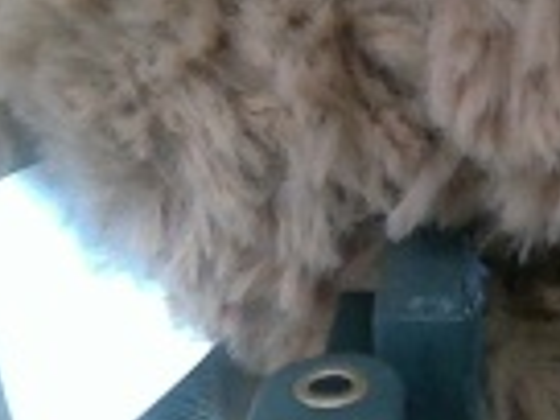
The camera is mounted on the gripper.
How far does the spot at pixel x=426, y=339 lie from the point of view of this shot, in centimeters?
7.7 centimeters
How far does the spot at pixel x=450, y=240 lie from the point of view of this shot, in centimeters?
8.8 centimeters
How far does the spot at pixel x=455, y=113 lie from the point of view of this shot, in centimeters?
8.0 centimeters
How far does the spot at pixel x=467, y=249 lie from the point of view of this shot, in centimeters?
8.6 centimeters
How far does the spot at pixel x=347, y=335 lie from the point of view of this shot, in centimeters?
8.8 centimeters
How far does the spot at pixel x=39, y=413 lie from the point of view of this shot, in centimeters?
10.3 centimeters
